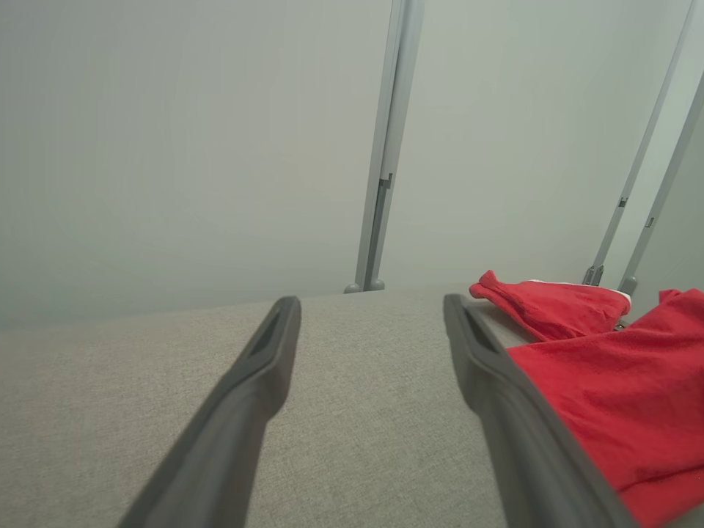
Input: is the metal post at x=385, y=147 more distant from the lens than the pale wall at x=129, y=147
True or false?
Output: true
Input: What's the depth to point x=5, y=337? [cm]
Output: 33.7
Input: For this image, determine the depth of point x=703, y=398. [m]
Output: 0.232
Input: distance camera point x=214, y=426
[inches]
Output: 2.4
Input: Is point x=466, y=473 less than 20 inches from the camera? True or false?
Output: true
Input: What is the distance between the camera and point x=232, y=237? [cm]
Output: 70.5
